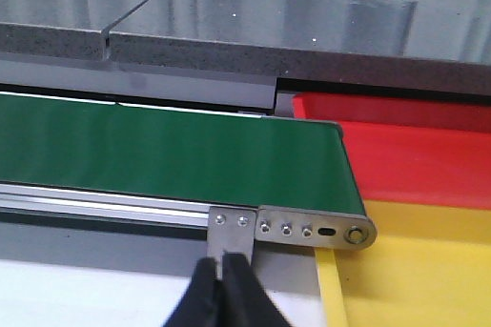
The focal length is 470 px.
Cam-frame gripper up/down to face the yellow tray seen at (431, 317): down
